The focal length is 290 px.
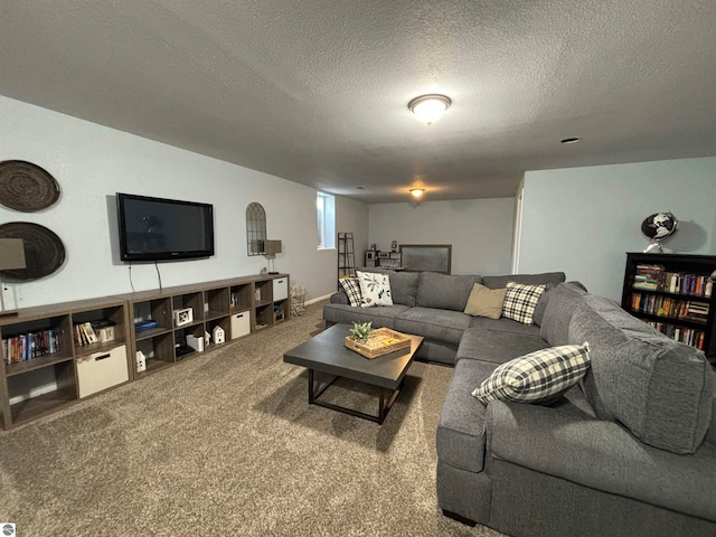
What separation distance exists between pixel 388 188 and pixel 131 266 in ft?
13.8

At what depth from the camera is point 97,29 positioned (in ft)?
4.47

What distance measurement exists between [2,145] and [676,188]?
21.4 feet

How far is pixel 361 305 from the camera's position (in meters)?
3.47

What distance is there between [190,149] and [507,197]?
6.41 meters

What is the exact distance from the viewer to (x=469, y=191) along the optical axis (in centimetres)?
596

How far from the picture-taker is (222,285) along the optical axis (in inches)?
130

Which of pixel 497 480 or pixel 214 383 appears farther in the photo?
pixel 214 383

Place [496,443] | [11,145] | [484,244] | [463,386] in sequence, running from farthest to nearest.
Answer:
[484,244]
[11,145]
[463,386]
[496,443]

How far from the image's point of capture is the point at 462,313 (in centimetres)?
317

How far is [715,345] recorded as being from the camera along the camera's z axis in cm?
300

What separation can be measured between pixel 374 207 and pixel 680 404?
23.9 ft

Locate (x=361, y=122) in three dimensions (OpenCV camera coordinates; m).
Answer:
(0.03, -1.23, 2.41)

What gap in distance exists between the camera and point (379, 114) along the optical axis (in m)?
2.27

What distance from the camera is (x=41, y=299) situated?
2279 millimetres

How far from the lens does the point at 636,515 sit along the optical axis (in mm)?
1002

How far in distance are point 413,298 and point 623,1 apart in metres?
2.89

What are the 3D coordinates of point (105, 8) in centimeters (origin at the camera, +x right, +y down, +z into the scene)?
(-109, -113, 124)

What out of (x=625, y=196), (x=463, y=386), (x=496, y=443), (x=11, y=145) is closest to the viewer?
(x=496, y=443)

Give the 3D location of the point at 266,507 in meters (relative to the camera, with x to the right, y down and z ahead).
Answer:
(-0.43, 1.13, 1.36)

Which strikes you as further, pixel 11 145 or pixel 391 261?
pixel 391 261

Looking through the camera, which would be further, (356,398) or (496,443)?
(356,398)

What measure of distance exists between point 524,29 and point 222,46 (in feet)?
4.88
